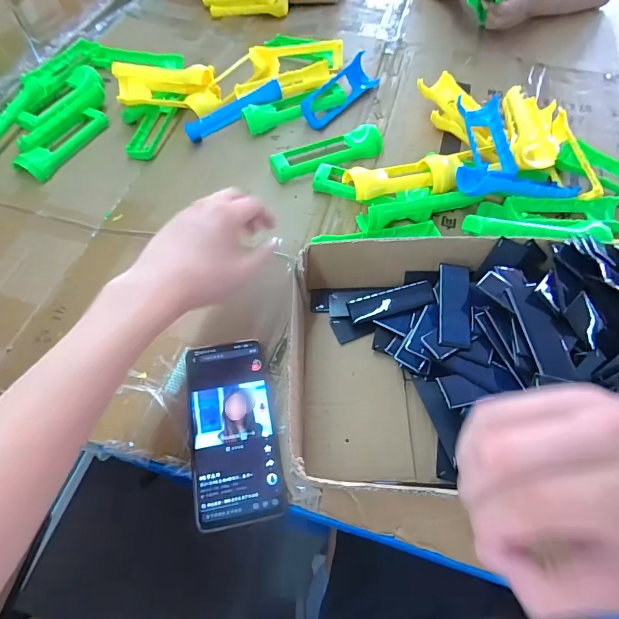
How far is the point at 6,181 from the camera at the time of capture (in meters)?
0.575

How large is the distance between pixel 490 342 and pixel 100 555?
1156 millimetres

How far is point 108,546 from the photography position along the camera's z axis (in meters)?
1.038

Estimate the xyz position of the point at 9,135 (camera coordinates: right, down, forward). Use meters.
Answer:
(-0.466, -0.270, 0.609)

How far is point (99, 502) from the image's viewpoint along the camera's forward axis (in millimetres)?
1035

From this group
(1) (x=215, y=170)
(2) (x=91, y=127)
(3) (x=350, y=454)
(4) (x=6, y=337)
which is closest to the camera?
(3) (x=350, y=454)

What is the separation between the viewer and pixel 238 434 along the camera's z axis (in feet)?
1.183

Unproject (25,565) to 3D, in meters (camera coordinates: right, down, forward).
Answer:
(-0.258, 0.233, 0.356)

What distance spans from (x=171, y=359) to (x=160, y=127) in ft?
1.415

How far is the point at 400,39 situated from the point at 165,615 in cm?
143.9

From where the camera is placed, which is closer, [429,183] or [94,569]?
[429,183]

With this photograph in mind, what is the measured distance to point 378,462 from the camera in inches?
13.83

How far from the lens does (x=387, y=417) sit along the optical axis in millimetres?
368

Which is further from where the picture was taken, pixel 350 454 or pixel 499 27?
pixel 499 27

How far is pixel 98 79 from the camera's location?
2.250ft

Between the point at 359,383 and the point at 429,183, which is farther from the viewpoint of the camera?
the point at 429,183

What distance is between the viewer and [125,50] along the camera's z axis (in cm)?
74.9

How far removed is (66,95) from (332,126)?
459mm

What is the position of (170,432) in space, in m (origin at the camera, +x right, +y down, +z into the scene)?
(-0.131, 0.116, 0.371)

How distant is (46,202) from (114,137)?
0.157 m

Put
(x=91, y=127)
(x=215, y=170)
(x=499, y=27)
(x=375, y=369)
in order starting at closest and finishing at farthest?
1. (x=375, y=369)
2. (x=215, y=170)
3. (x=91, y=127)
4. (x=499, y=27)

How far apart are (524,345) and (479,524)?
8.15 inches

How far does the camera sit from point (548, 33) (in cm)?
75.7
